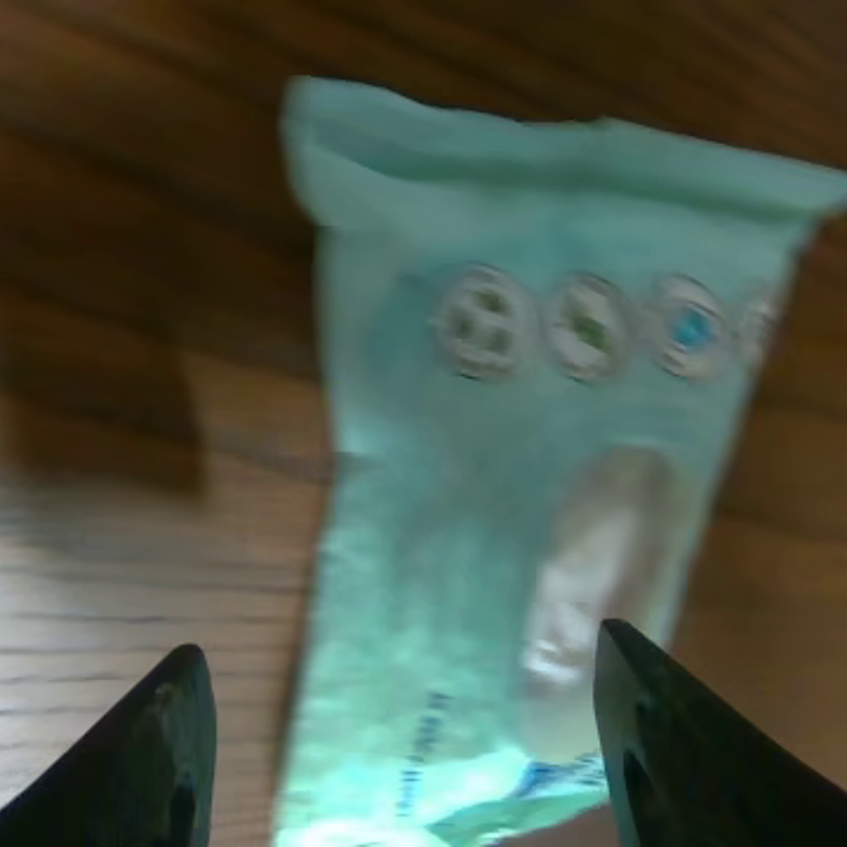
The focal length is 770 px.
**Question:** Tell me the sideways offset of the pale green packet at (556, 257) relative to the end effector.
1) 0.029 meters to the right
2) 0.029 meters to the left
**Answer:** 1) 0.029 meters to the right

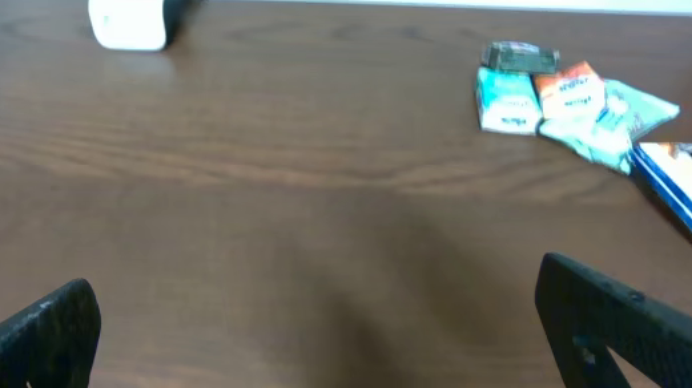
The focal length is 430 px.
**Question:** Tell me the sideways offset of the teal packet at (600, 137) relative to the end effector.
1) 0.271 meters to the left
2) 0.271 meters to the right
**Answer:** 2) 0.271 meters to the right

